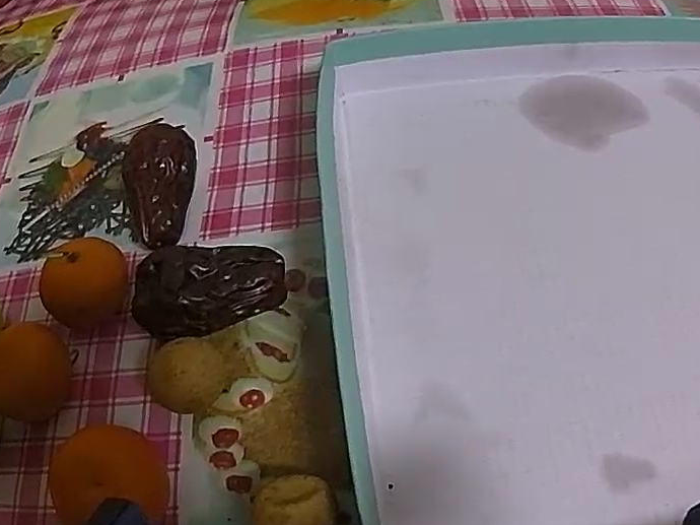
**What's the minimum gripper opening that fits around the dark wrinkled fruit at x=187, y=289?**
The dark wrinkled fruit at x=187, y=289: about 3.0 cm.

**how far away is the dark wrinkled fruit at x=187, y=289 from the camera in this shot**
19.6 cm.

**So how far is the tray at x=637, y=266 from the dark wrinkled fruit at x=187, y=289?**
My estimate is 16.1 cm.

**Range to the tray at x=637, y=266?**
I'd say 22.2 cm.

